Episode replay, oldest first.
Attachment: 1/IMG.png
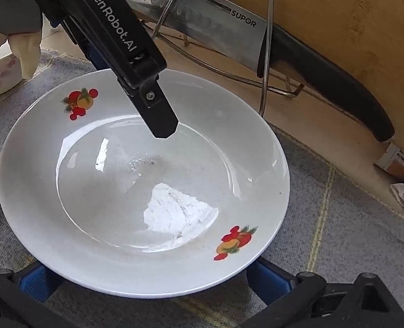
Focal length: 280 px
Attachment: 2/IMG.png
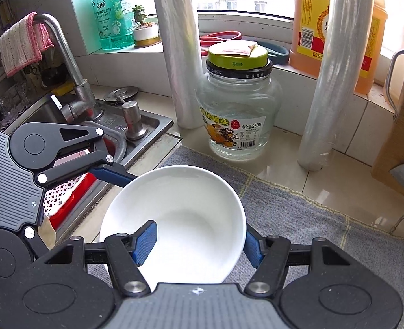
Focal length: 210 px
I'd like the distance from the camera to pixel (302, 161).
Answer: ~28.2 cm.
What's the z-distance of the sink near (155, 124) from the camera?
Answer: ~37.8 cm.
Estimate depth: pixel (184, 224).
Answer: ~16.5 cm.
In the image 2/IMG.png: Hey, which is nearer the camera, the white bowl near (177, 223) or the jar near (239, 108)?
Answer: The white bowl.
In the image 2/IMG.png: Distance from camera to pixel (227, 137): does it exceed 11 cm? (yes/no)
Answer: Yes.
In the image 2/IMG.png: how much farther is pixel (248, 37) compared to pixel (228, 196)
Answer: ~20.9 cm.
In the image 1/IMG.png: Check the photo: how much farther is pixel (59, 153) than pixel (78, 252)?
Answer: ~4.3 cm.
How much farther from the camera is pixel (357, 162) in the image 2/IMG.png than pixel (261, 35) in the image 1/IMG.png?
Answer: 7.5 cm.
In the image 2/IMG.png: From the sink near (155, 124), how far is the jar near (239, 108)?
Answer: ~19.0 cm.
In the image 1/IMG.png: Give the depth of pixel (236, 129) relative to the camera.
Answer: ~18.8 cm.
